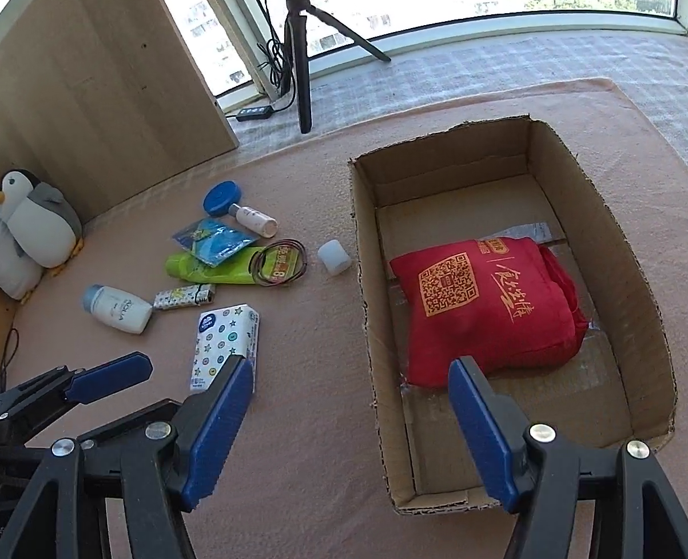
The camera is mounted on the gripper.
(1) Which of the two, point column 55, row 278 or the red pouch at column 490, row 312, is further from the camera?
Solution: Point column 55, row 278
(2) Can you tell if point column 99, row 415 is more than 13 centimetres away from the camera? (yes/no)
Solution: Yes
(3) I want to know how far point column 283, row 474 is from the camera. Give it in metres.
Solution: About 0.235 metres
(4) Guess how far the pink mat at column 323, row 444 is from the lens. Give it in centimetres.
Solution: About 24.0 centimetres
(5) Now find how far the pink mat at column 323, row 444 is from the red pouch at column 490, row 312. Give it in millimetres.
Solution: About 150 millimetres
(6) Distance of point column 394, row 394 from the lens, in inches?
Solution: About 8.6 inches
